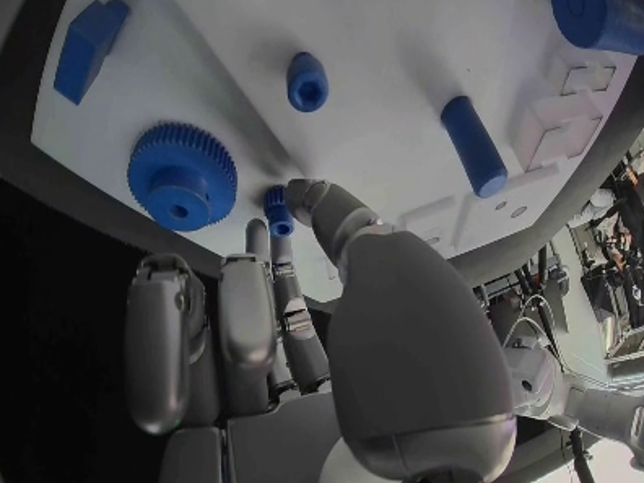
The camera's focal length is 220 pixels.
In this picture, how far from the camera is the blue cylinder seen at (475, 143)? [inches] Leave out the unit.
2.9
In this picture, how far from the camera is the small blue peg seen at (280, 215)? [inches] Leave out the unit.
5.0
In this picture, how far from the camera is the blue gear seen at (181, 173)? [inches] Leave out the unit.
3.3
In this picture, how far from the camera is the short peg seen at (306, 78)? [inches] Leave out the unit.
2.2
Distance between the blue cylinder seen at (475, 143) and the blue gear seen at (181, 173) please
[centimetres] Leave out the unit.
12.9
